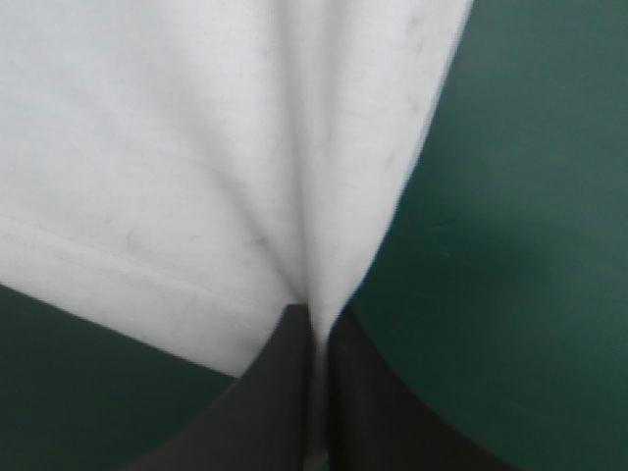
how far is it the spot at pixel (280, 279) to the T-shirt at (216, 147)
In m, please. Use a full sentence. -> The distance separating the spot at pixel (280, 279) and the T-shirt at (216, 147) is roughly 0.043m.
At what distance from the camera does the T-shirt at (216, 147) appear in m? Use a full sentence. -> The z-distance from the camera to the T-shirt at (216, 147) is 0.143m.
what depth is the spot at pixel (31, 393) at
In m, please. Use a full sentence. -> The scene depth at the spot at pixel (31, 393) is 0.187m.
